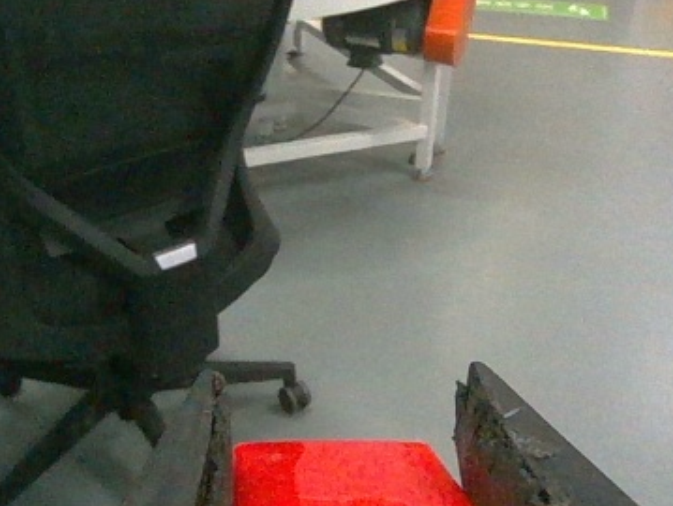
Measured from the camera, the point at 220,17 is 36.3 in away.
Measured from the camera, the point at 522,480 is 3.1 in away.
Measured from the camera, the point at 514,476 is 3.2 in away.
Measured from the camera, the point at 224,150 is 40.3 in away.
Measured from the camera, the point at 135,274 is 36.3 in away.
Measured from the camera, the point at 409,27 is 77.9 in away.
